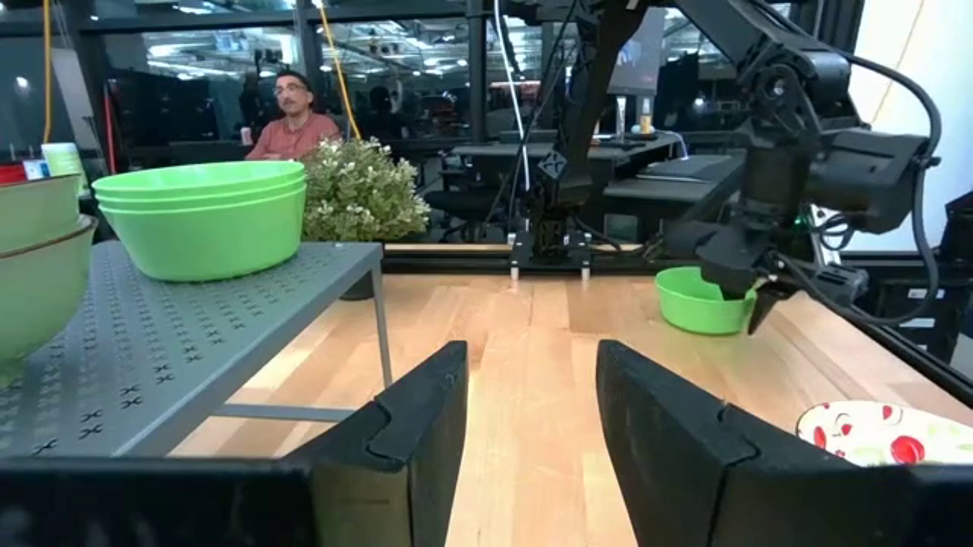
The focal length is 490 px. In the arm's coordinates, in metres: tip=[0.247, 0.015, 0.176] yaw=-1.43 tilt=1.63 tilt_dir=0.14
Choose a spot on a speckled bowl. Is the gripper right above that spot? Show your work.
Speckled bowl: at (37, 292)
Going straight down, the gripper lands: below the picture
Error right in the picture ≈ -0.161 m
Error up in the picture ≈ 0.054 m
Picture right, in the arm's axes = (cos(yaw), sin(yaw)) = (cos(-1.43), sin(-1.43)) = (0.140, -0.990)
Picture up, in the arm's axes = (-sin(yaw), cos(yaw)) = (0.990, 0.140)
Move = error right * picture right + error up * picture up = -0.161 * (0.140, -0.990) + 0.054 * (0.990, 0.140) = (0.031, 0.167) m
Goal = tip + move = (0.247, 0.015) + (0.031, 0.167) = (0.278, 0.182) m
Length of the move = sqrt(0.031^2 + 0.167^2) = 0.170 m
Lined up (within 0.02 m)? 0.170 >= 0.02, so no
